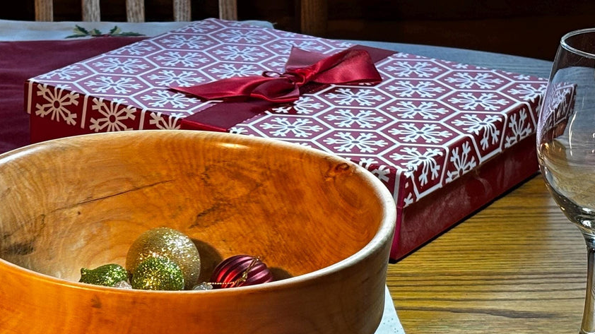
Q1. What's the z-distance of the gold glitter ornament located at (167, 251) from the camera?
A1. Roughly 83.6 cm from the viewpoint.

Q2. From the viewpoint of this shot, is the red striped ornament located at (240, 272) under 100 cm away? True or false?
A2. True

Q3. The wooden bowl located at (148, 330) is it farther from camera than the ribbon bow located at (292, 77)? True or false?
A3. False

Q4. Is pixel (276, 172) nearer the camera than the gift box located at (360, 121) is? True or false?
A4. True

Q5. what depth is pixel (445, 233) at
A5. Pixel (445, 233) sits about 109.7 cm away.

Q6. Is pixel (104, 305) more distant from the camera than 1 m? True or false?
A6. False

